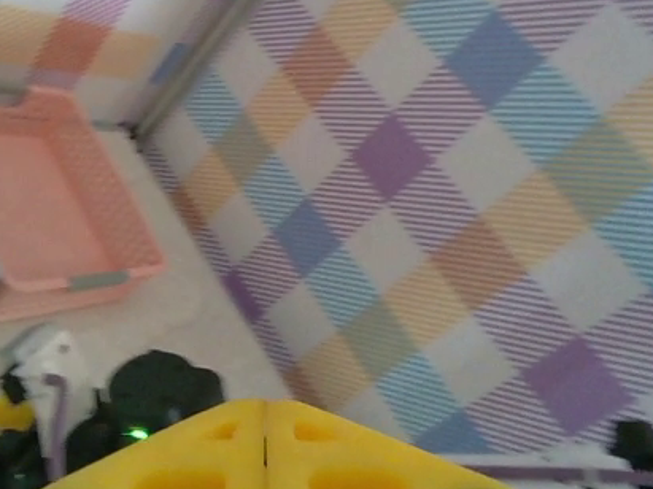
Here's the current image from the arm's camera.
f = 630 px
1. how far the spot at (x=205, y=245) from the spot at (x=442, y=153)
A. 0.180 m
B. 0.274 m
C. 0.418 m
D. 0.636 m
C
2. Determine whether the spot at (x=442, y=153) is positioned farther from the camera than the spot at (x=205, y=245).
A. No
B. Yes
A
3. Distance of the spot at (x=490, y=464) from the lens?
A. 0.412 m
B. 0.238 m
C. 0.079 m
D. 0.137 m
A
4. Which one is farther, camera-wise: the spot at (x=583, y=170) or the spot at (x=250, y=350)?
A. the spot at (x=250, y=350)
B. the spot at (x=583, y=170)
A
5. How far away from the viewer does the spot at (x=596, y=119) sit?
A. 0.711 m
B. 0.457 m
A
